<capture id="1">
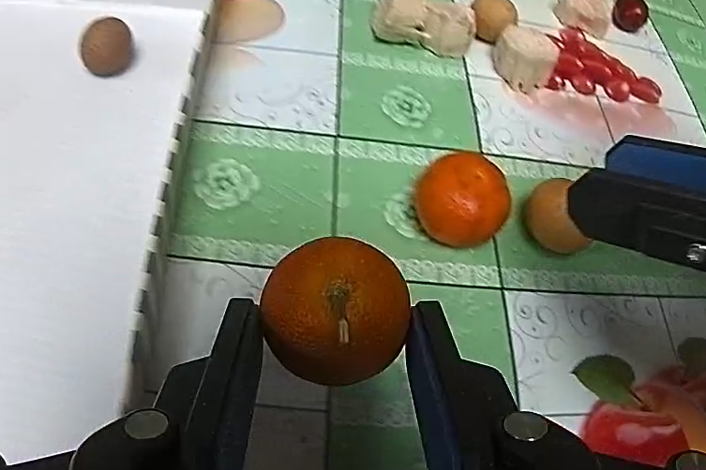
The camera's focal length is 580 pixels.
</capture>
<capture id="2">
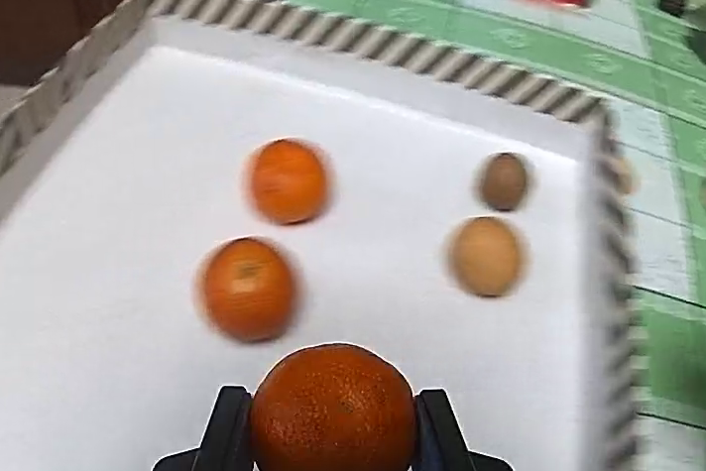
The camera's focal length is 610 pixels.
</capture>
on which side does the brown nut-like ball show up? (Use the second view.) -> right
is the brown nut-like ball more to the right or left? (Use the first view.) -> left
